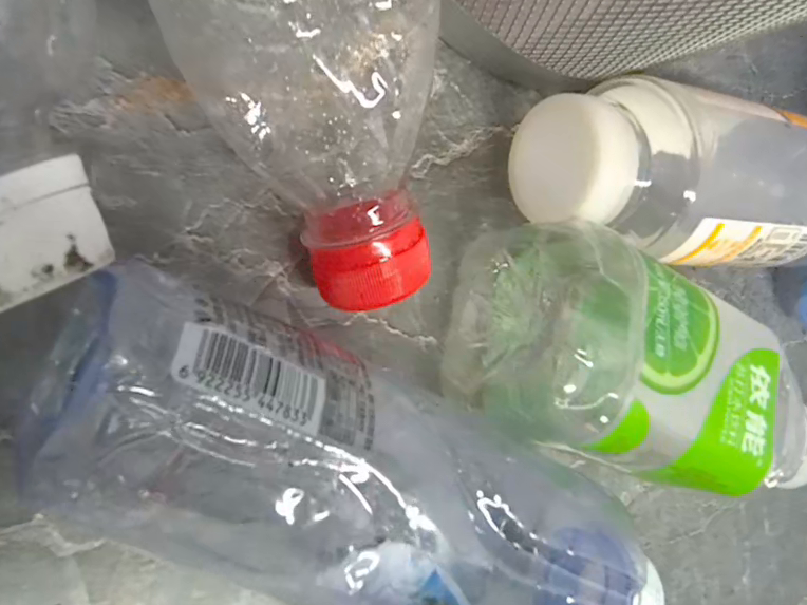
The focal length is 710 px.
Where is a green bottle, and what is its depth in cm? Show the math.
Position in the image: (596, 351)
Opposite edges: (607, 462), (676, 272)
Size in pixels = √((676 - 607)² + (462 - 272)²) = 202 px
Physical size ≈ 5.5 cm
Depth = focal length · physical size / size in pixels = 710 · 5.5 / 202 = 19.3 cm
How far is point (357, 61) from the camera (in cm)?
16.3
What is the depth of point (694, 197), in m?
0.221
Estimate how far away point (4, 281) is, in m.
0.124
